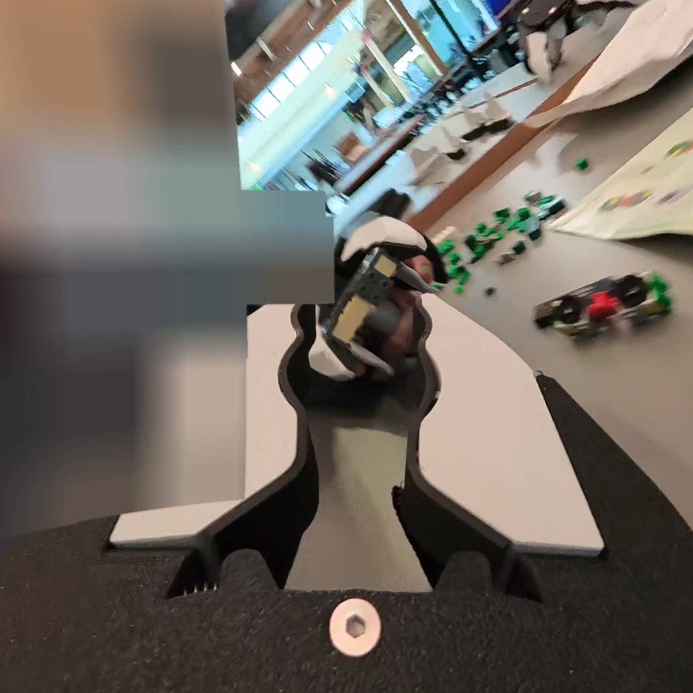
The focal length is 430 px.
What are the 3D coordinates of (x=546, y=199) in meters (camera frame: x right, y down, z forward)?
(0.193, -0.142, 0.402)

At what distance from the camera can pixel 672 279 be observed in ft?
0.724

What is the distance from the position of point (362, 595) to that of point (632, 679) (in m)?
0.030

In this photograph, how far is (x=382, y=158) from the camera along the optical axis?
9.157ft

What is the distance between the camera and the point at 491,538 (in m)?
0.063

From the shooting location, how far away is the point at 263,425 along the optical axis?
8.2cm

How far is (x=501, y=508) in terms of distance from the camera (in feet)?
0.219

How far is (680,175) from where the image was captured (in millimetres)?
280

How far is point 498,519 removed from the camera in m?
0.065

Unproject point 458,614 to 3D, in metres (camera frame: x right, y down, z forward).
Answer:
(0.013, 0.031, 0.051)

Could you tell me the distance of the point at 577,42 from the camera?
0.722 m

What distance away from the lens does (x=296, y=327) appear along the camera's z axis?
110mm

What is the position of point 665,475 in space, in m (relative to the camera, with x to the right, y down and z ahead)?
(0.117, 0.047, 0.156)
